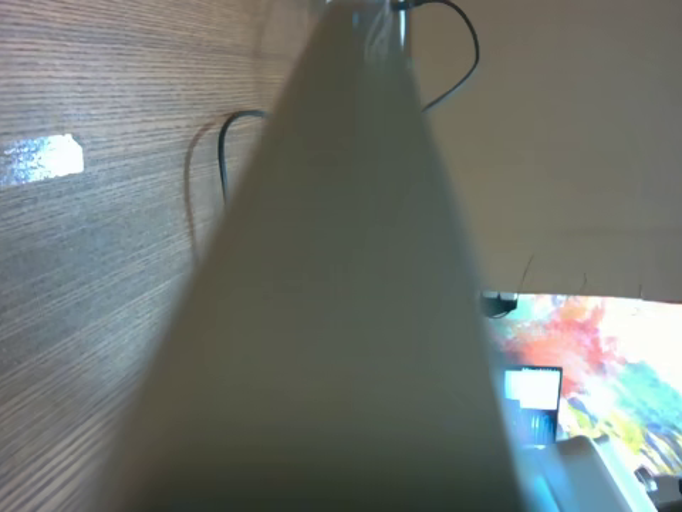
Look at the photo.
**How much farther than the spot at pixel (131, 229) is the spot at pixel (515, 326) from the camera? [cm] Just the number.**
205.9

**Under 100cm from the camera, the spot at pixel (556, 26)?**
yes

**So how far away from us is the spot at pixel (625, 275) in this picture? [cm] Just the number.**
84.4

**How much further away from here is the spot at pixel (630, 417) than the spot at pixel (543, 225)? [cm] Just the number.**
133.6

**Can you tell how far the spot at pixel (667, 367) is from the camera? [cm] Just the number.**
211.1

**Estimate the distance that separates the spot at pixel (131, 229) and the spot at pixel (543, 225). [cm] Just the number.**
77.5

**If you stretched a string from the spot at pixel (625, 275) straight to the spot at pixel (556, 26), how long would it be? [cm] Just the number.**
46.2

